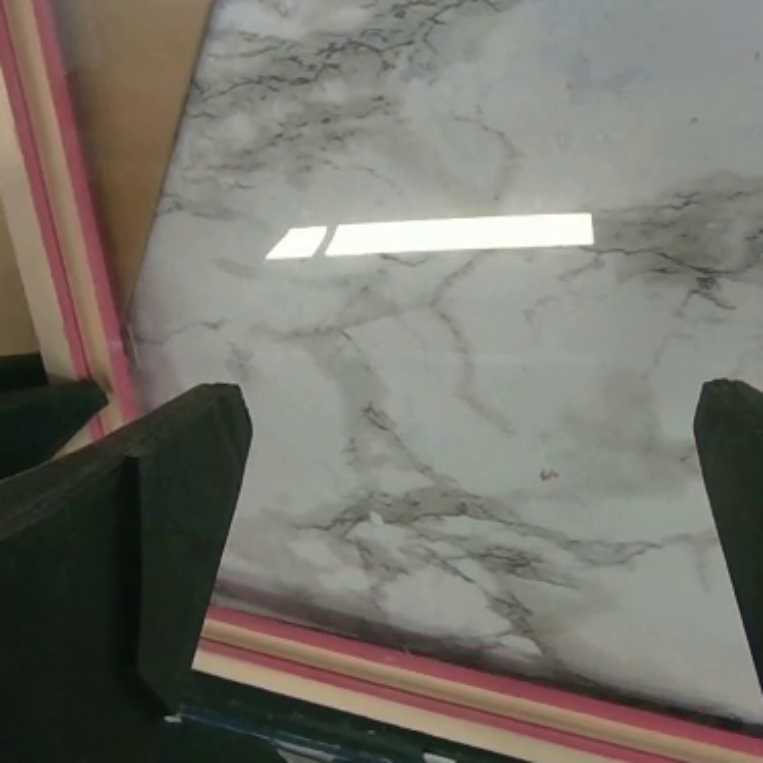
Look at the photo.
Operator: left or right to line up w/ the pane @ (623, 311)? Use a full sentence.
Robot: For alignment with the pane @ (623, 311), the direction of travel is right.
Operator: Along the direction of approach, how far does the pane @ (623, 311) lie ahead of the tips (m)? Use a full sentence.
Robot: Only counting the approach direction, the pane @ (623, 311) is forward of the fingertip plane by 0.080 m.
